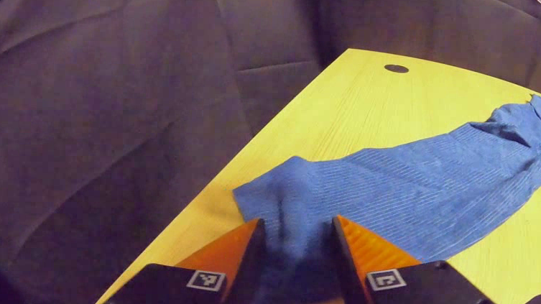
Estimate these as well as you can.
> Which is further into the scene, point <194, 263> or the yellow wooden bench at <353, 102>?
the yellow wooden bench at <353, 102>
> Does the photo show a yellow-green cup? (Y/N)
N
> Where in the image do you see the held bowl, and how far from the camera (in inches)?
I don't see any held bowl in this image.
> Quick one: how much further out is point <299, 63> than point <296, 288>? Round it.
22 inches
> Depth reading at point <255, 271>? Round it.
4 inches
